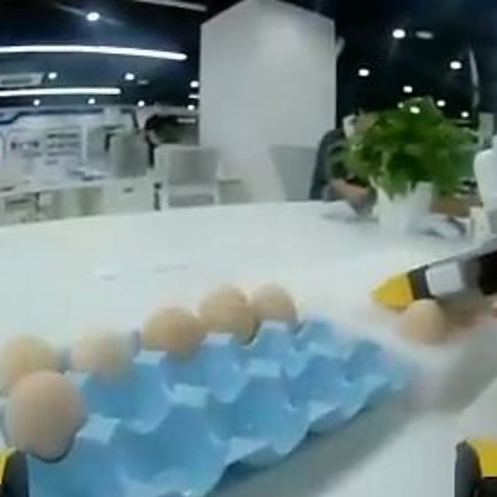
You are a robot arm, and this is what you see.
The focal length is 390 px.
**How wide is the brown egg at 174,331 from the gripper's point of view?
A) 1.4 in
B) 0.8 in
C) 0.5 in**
A) 1.4 in

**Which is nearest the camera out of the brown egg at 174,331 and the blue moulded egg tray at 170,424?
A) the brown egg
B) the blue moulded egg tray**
B) the blue moulded egg tray

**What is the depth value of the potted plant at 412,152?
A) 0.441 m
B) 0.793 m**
B) 0.793 m

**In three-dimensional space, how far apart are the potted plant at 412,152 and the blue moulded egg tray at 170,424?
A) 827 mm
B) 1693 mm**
A) 827 mm

